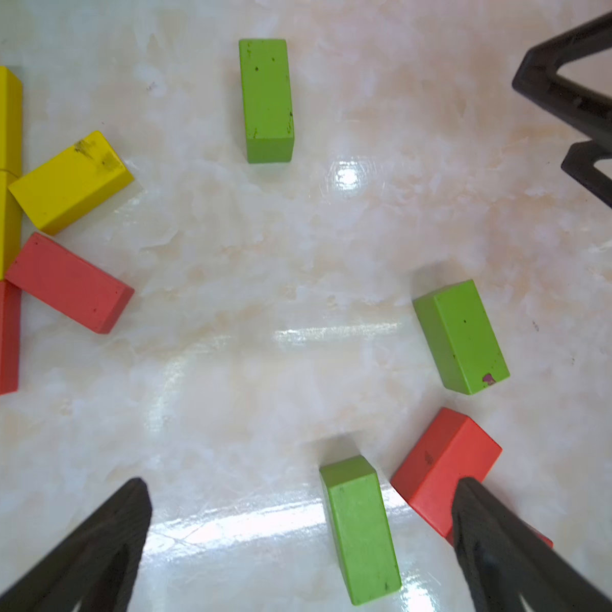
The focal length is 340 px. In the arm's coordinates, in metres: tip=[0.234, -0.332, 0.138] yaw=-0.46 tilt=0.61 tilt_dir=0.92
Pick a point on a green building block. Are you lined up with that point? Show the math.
Green building block: pixel (264, 69)
Where the gripper would land, going straight down: (278, 410)
Error right in the picture ≈ -0.011 m
Error up in the picture ≈ 0.194 m
Picture right, in the arm's axes = (cos(yaw), sin(yaw)) = (cos(-0.46), sin(-0.46)) = (0.896, -0.444)
Picture up, in the arm's axes = (-sin(yaw), cos(yaw)) = (0.444, 0.896)
Move = error right × picture right + error up × picture up = -0.011 × (0.896, -0.444) + 0.194 × (0.444, 0.896) = (0.076, 0.179) m
Target = tip + move = (0.234, -0.332) + (0.076, 0.179) = (0.310, -0.153) m
Length of the move = √(0.076² + 0.179²) = 0.194 m
Lined up (within 0.02 m)? 0.194 ≥ 0.02, so no
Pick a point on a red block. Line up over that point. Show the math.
Red block: pixel (50, 273)
Where the gripper would land, going straight down: (278, 410)
Error right in the picture ≈ -0.132 m
Error up in the picture ≈ 0.077 m
Picture right, in the arm's axes = (cos(yaw), sin(yaw)) = (cos(-0.46), sin(-0.46)) = (0.896, -0.444)
Picture up, in the arm's axes = (-sin(yaw), cos(yaw)) = (0.444, 0.896)
Move = error right × picture right + error up × picture up = -0.132 × (0.896, -0.444) + 0.077 × (0.444, 0.896) = (-0.084, 0.128) m
Target = tip + move = (0.234, -0.332) + (-0.084, 0.128) = (0.150, -0.204) m
Length of the move = √((-0.084)² + 0.128²) = 0.153 m
Lined up to begin with (within 0.02 m)? 0.153 ≥ 0.02, so no
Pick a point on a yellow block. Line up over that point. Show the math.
Yellow block: pixel (84, 175)
Where the gripper would land, going straight down: (278, 410)
Error right in the picture ≈ -0.117 m
Error up in the picture ≈ 0.133 m
Picture right, in the arm's axes = (cos(yaw), sin(yaw)) = (cos(-0.46), sin(-0.46)) = (0.896, -0.444)
Picture up, in the arm's axes = (-sin(yaw), cos(yaw)) = (0.444, 0.896)
Move = error right × picture right + error up × picture up = -0.117 × (0.896, -0.444) + 0.133 × (0.444, 0.896) = (-0.046, 0.171) m
Target = tip + move = (0.234, -0.332) + (-0.046, 0.171) = (0.188, -0.161) m
Length of the move = √((-0.046)² + 0.171²) = 0.177 m
Lined up to begin with (within 0.02 m)? 0.177 ≥ 0.02, so no
